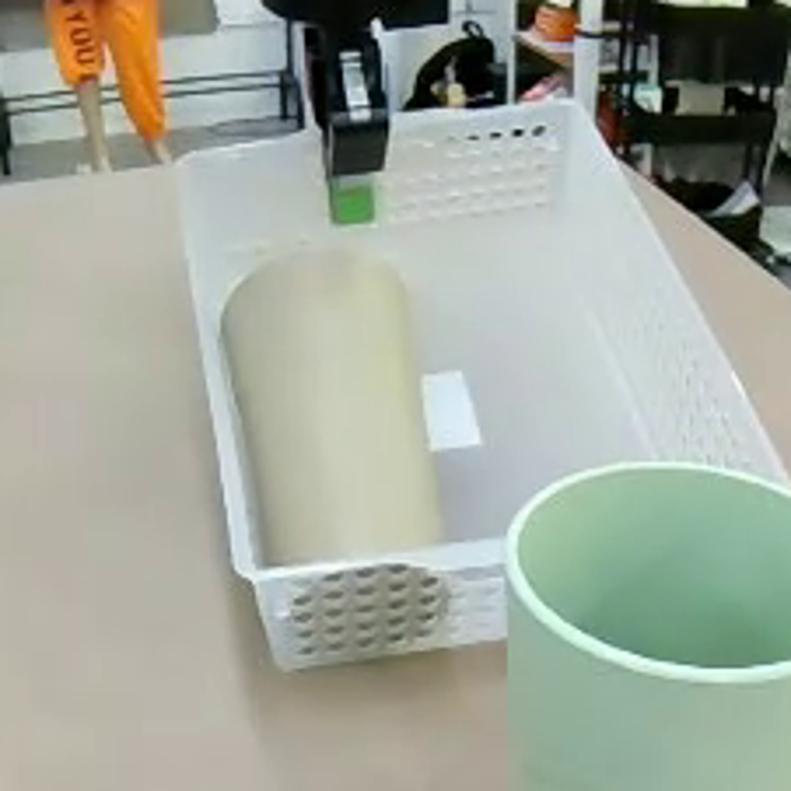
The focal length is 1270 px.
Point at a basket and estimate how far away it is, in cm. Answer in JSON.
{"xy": [519, 239], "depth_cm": 66.2}
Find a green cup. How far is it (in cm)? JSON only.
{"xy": [691, 607], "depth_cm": 34.1}
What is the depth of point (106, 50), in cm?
339.7
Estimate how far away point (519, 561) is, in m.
0.287
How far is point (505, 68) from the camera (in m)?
3.431
